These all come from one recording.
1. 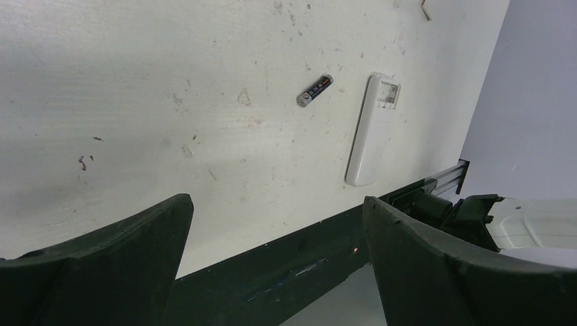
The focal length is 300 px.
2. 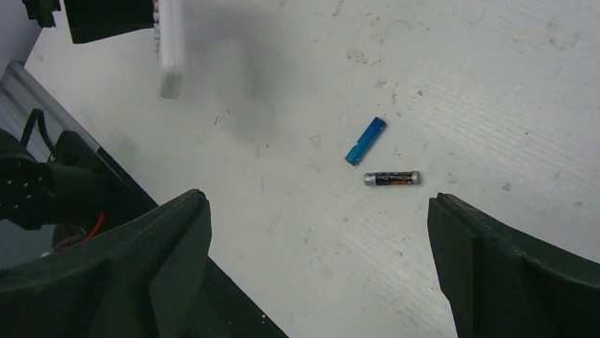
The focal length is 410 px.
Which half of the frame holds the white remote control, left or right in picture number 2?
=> Left
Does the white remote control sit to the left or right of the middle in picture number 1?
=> Right
